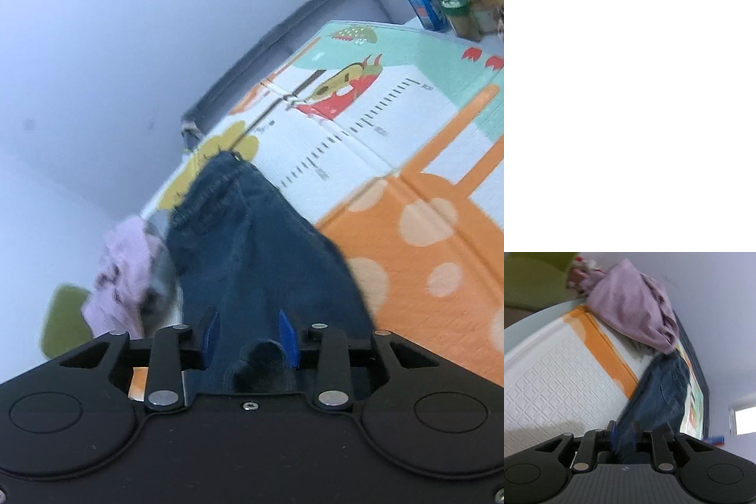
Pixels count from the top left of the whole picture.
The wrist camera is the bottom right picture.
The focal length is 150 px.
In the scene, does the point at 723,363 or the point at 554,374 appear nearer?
the point at 554,374

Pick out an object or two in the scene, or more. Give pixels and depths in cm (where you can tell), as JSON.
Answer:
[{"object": "dark strip", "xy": [696, 360], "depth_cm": 173.9}, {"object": "orange band", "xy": [604, 348]}, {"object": "blue jeans", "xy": [662, 391], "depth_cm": 39.5}, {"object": "olive-green chair", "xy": [519, 284]}, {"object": "wall", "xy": [730, 310], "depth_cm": 126.1}, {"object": "play mat", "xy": [550, 372], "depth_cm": 18.2}]

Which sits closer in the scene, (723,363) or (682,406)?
(682,406)

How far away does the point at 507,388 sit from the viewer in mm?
129

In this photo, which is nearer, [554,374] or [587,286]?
[554,374]

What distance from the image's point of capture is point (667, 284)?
54.27 inches

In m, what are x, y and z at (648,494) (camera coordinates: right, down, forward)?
(0.007, 0.040, 0.039)

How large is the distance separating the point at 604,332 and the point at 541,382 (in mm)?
169

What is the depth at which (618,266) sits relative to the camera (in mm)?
283

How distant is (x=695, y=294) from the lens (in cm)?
133.1

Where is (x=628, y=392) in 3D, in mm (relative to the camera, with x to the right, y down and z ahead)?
(-3, 30, 303)

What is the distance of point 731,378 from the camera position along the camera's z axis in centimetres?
179.2

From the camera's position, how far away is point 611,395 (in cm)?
26.2

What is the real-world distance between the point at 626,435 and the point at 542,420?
0.471 feet

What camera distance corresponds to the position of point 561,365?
19.7cm

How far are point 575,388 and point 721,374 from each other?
212.9 centimetres

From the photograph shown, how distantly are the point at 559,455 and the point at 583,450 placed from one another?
0.01 metres

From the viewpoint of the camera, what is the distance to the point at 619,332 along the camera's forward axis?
33.1 centimetres
